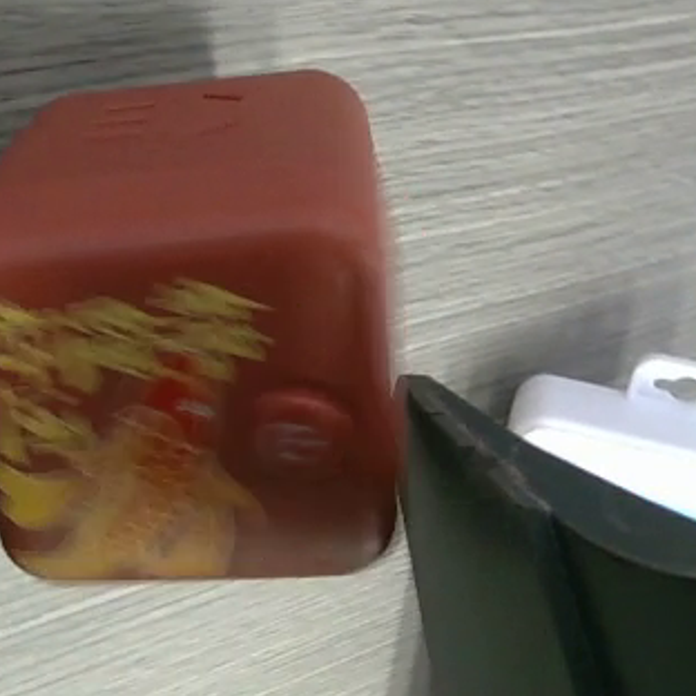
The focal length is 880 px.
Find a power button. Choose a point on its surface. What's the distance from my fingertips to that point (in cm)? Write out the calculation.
Where the fingertips would meet: pixel (207, 384), depth ≈ 14.9 cm
Power button: pixel (302, 427), depth ≈ 10.7 cm
Forward = object depth - fingertip depth = 10.7 - 14.9 = -4.2 cm
Right of the fingertips ≈ 1.2 cm
Down from the fingertips ≈ 0.0 cm
Total distance = sqrt(forward^2 + right^2 + down^2) = sqrt((-4.2)^2 + 1.2^2 + 0.0^2) = 4.4 cm
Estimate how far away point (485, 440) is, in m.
0.108
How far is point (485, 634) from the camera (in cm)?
10.0
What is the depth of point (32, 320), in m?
0.101
